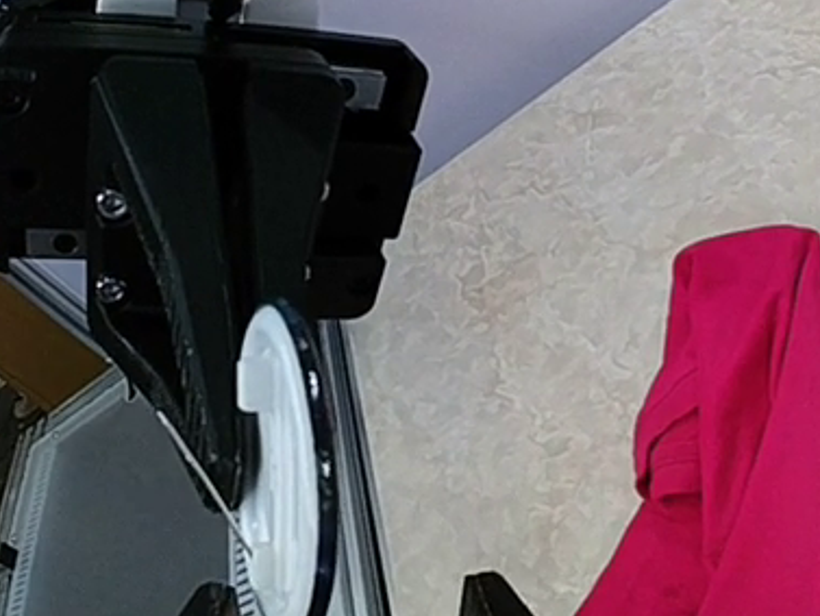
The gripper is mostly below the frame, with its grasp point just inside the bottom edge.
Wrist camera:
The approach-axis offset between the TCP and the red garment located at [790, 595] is 3.6in.
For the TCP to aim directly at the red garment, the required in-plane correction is 7.5in right and 6.1in down.
